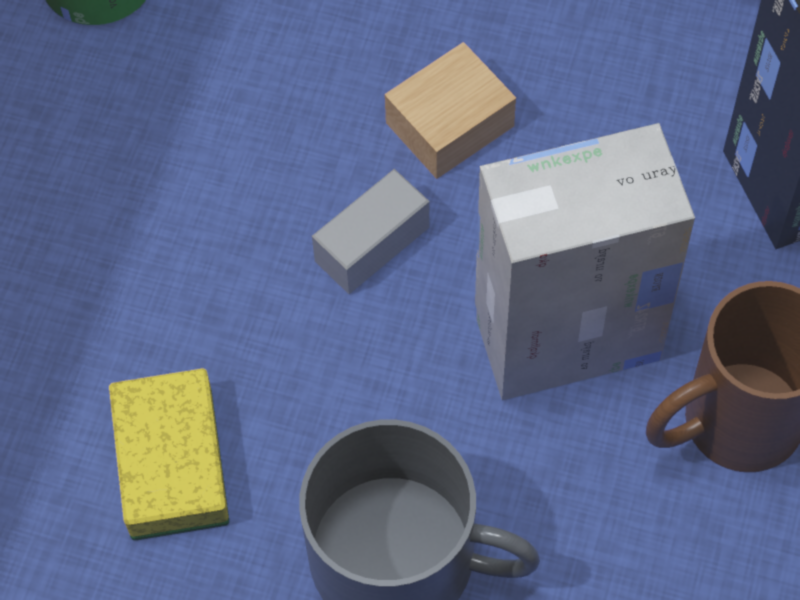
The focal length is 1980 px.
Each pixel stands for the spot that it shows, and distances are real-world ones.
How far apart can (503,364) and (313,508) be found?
13.2 cm

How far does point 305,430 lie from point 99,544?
0.435 ft

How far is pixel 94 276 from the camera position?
1183 millimetres

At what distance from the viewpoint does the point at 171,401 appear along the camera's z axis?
3.656ft

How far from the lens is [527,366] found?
3.635ft

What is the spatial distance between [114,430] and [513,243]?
10.48 inches

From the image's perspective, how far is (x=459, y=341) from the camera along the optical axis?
1.160 m

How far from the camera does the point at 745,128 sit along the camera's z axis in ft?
3.808

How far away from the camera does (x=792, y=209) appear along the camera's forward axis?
114.0 centimetres

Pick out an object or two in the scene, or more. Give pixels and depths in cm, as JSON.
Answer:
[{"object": "box", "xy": [579, 259], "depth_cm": 100.4}]

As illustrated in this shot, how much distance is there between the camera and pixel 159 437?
1105 millimetres

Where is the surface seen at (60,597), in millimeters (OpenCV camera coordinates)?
(-187, 164, 1095)

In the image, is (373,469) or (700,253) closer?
(373,469)

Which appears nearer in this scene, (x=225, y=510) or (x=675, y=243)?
(x=675, y=243)

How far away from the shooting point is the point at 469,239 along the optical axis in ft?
3.904

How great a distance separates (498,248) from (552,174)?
0.154 ft

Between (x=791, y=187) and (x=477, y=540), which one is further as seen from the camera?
(x=791, y=187)

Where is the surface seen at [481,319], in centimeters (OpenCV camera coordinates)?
(4.7, 1.1, 114.4)
